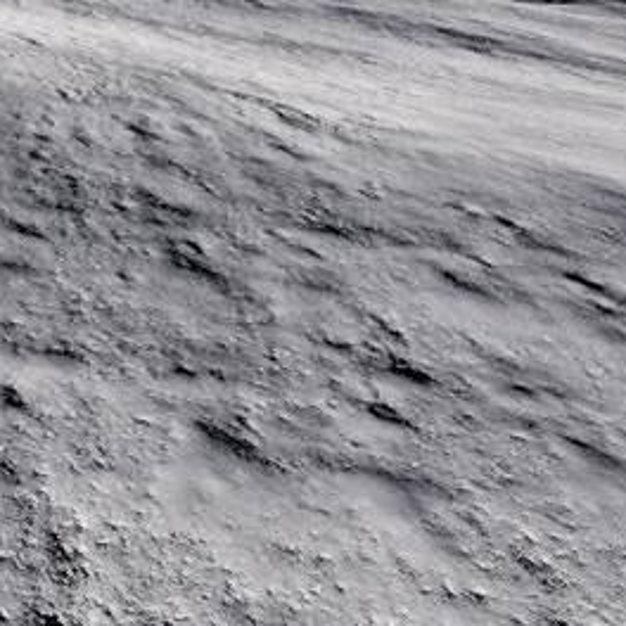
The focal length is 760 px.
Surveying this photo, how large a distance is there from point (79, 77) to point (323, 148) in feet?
21.4

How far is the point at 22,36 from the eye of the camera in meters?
23.5

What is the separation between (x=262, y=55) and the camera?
34.3 m

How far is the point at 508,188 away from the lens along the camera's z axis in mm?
16989

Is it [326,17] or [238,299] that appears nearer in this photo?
[238,299]

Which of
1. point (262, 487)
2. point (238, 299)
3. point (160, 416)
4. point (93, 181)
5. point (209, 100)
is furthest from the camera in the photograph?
point (209, 100)

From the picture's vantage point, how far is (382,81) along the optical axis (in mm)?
31819

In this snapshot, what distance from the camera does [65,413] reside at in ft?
23.9

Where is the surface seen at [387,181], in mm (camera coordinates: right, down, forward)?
(1260, -2354, 15971)

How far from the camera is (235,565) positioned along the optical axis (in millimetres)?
5968

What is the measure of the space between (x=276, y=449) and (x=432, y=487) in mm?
1566

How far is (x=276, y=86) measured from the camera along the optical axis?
2354cm

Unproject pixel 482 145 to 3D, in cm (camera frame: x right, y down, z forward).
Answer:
(375, -369, 2035)

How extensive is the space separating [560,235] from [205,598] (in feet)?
36.4

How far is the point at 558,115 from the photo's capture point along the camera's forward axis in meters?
29.7

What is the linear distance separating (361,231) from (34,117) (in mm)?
6996

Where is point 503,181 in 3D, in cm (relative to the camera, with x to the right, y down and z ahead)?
(367, -245, 1740)

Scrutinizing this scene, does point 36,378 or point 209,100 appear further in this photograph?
point 209,100

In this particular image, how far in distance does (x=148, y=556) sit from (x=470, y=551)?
2908 mm

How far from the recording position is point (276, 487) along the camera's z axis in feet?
23.1

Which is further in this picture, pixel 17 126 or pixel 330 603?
pixel 17 126

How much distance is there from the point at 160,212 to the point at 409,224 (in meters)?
4.31

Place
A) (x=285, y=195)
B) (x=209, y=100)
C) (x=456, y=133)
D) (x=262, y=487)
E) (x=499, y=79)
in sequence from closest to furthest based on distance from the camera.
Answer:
(x=262, y=487)
(x=285, y=195)
(x=209, y=100)
(x=456, y=133)
(x=499, y=79)
